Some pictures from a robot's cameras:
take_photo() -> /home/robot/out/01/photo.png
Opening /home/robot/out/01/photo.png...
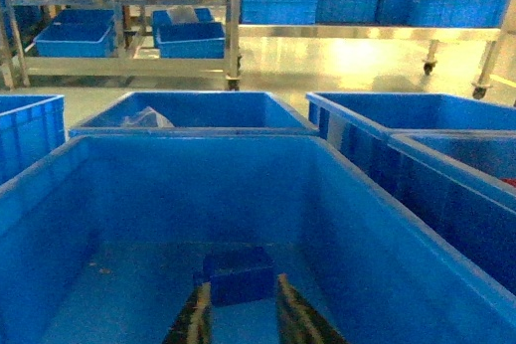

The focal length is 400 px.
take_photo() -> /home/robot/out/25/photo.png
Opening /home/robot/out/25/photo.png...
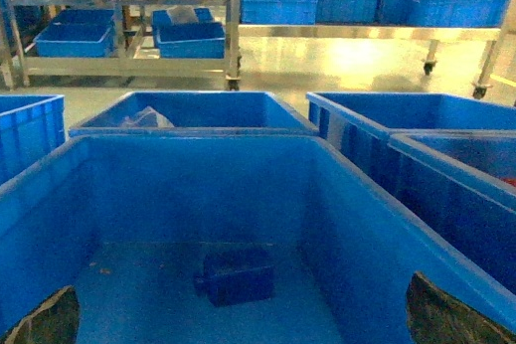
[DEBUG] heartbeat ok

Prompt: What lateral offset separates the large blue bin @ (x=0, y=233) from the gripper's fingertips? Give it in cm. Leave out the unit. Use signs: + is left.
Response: 16.6

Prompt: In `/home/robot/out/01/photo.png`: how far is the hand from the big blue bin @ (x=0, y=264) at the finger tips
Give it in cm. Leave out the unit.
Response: 26.4

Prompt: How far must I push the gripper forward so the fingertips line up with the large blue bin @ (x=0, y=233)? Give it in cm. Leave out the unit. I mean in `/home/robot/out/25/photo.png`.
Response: 18.2

